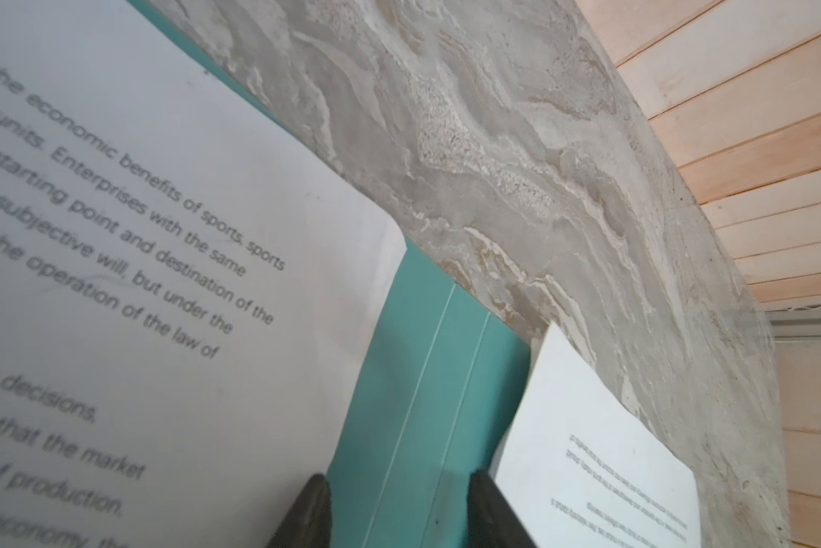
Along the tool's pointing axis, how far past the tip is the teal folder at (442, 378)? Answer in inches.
1.5 inches
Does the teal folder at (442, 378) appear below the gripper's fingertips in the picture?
no
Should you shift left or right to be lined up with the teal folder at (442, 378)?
right
